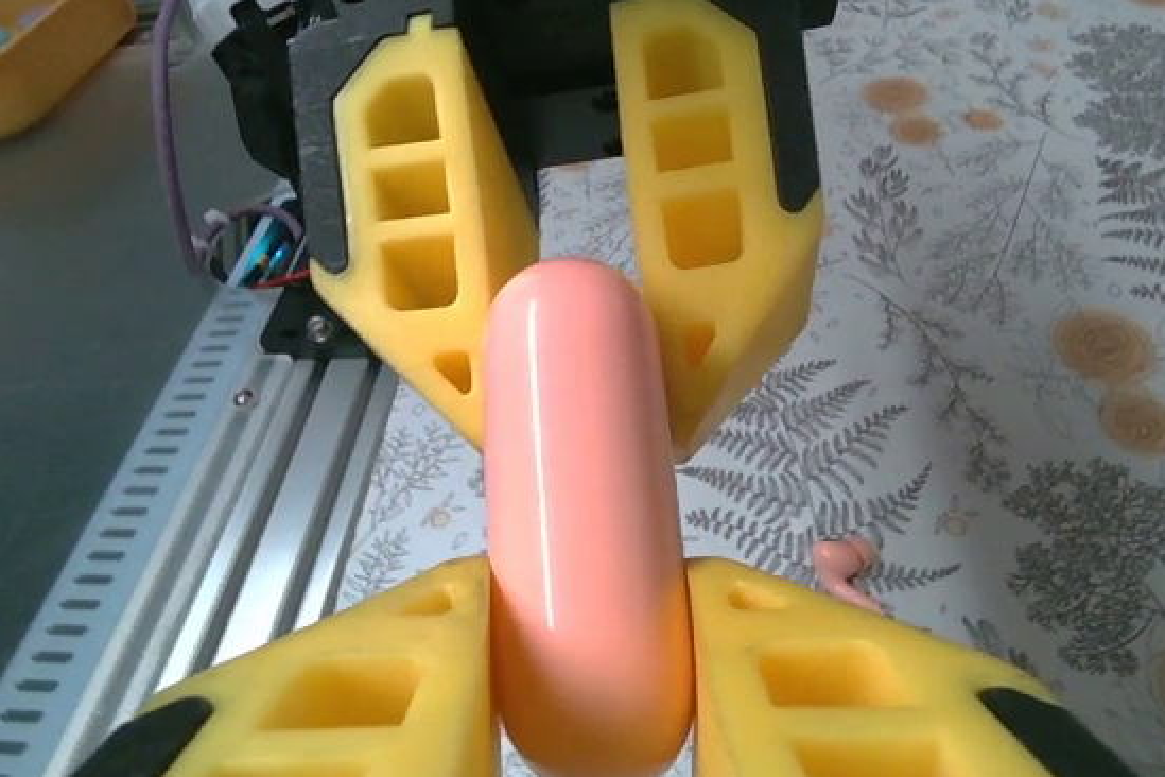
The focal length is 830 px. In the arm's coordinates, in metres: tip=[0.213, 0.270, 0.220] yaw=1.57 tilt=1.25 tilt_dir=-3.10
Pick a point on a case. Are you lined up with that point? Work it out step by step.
Case: at (582, 497)
Spot straight below the gripper: (591, 601)
Offset right in the picture ≈ 0.002 m
Offset up in the picture ≈ 0.002 m
Picture right, in the arm's axes = (cos(yaw), sin(yaw)) = (cos(1.57), sin(1.57)) = (0.001, 1.000)
Picture up, in the arm's axes = (-sin(yaw), cos(yaw)) = (-1.000, 0.001)
Move = offset right × picture right + offset up × picture up = 0.002 × (0.001, 1.000) + 0.002 × (-1.000, 0.001) = (-0.002, 0.002) m
New position = tip + move = (0.213, 0.270) + (-0.002, 0.002) = (0.211, 0.272) m
Length of the move = √((-0.002)² + 0.002²) = 0.003 m
Lined up (within 0.02 m)? 0.003 < 0.02, so yes
